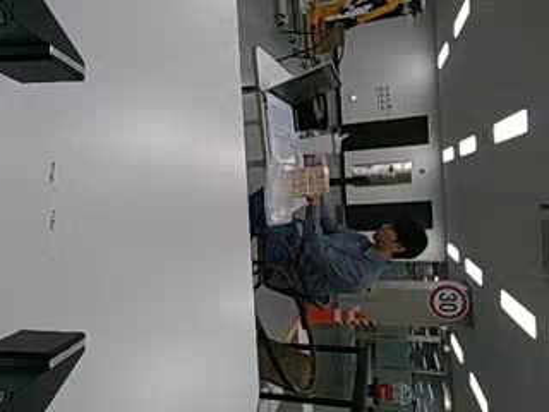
Which object, the point at (232,155) or the point at (404,95), has more distance to the camera?
Answer: The point at (404,95).
farther from camera: the point at (524,129) than the point at (434,153)? (yes/no)
Answer: No.
If I'm looking through this camera, how far away is the point at (333,78)?
Answer: ~1.34 meters.
From this vantage point, how far off is the point at (223,265)?
Answer: ~0.62 meters.
Find the distance between the point at (380,98) and the camera.
Answer: ~8.31 meters.
Could you tell me how far apart the point at (380,98) and the point at (524,129) really are?
Answer: ~4.21 meters.
